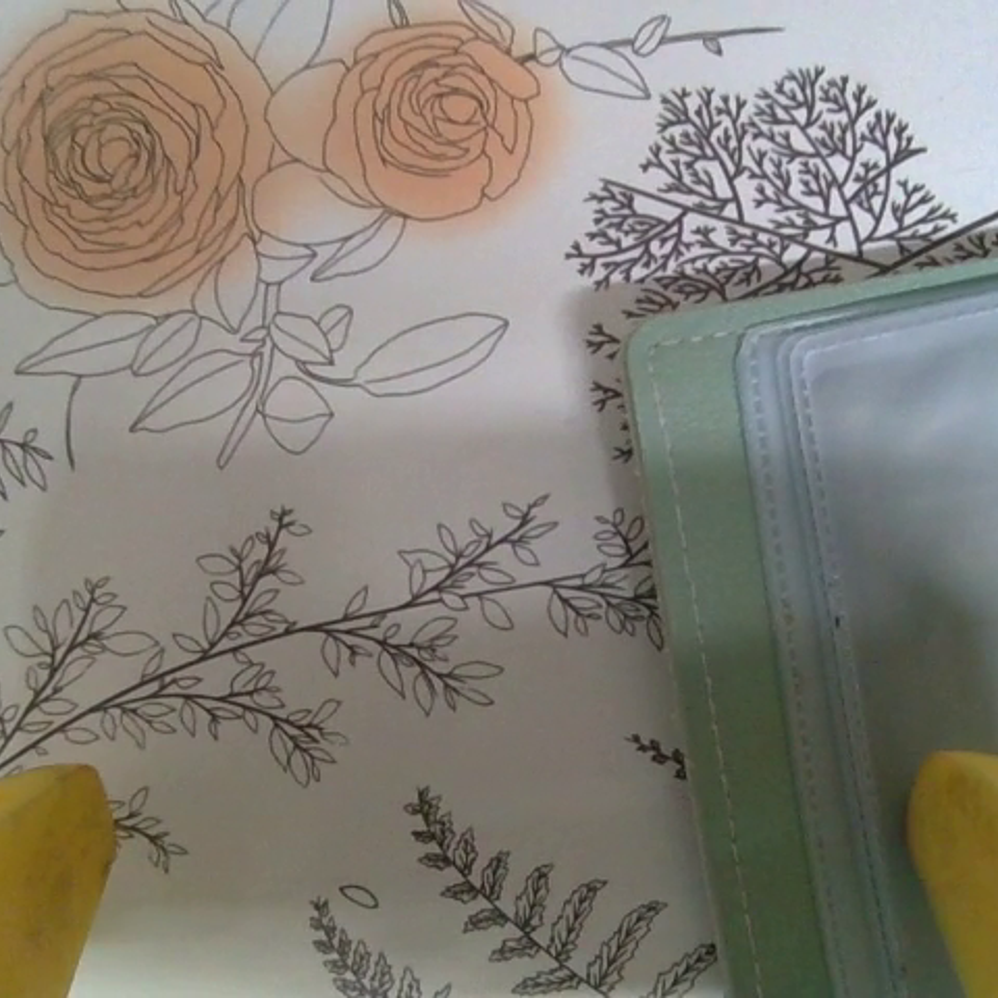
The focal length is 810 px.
[request] quick check: the sage-green card holder seen at (895, 468) left or right of the tool tip
[reply] right
